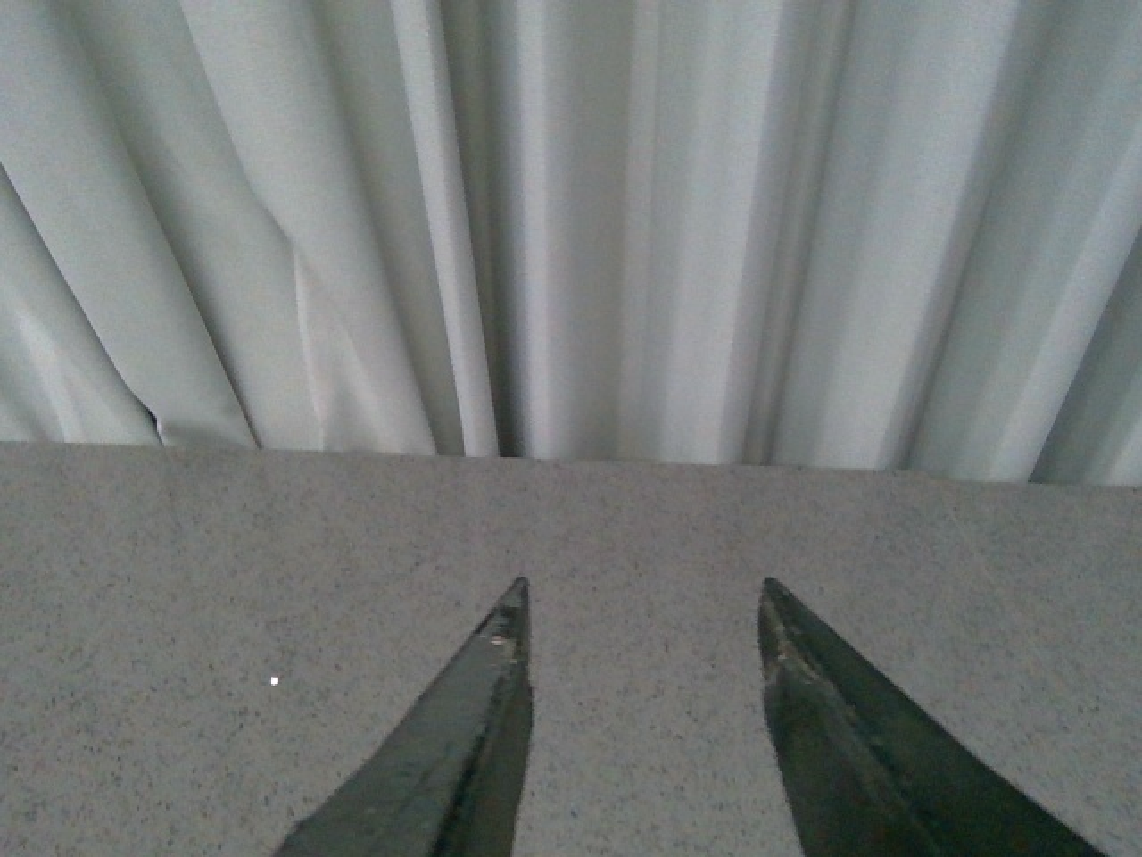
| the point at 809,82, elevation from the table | 0.28 m. |
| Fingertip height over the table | 0.27 m. |
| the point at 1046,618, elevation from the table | 0.00 m. |
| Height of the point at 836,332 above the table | 0.11 m. |
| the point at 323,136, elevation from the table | 0.26 m. |
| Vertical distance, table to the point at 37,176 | 0.24 m. |
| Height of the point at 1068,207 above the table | 0.21 m. |
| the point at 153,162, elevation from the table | 0.23 m. |
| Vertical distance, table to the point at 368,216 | 0.20 m. |
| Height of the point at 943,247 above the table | 0.19 m. |
